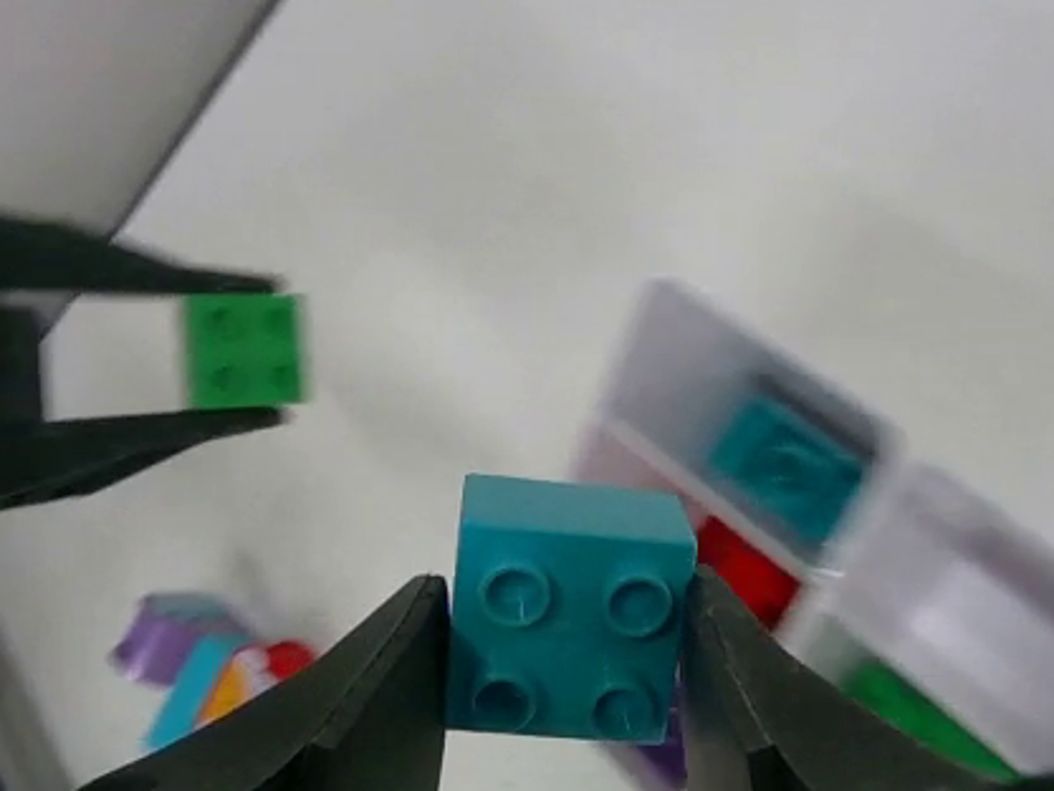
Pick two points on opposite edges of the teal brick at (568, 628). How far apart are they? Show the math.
Physical span ≈ 3.6 cm
Edges: (558, 737), (582, 485)
Span in the image = √((582 - 558)² + (737 - 485)²) = 253 px
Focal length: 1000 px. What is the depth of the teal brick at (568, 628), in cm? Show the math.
Distance = focal length × physical span / span in the image = 1000 × 3.6 / 253 = 14.2 cm
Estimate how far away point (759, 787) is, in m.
0.07
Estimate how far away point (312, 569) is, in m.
0.52
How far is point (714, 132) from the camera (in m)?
0.46
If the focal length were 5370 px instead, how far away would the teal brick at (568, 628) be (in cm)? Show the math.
Distance = focal length × physical span / span in the image = 5370 × 3.6 / 253 = 76.4 cm
